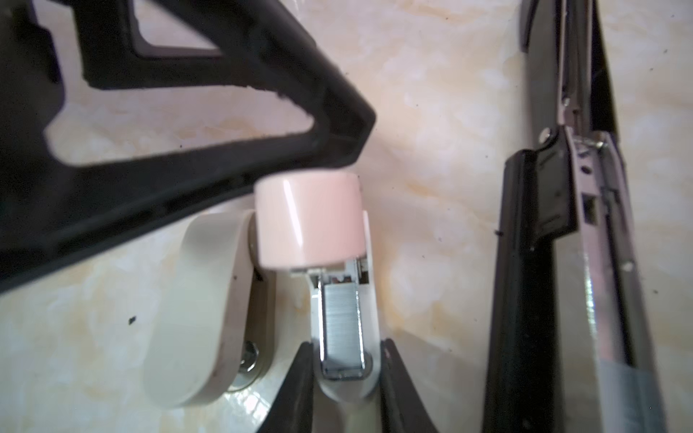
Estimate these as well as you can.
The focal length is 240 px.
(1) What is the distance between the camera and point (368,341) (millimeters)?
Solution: 85 mm
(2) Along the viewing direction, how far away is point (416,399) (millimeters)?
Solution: 62 mm
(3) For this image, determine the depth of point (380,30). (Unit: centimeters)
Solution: 16.8 cm
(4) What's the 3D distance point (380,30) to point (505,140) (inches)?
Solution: 4.3 in
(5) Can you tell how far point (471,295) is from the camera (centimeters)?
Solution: 10.4 cm
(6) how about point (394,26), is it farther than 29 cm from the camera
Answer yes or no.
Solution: No
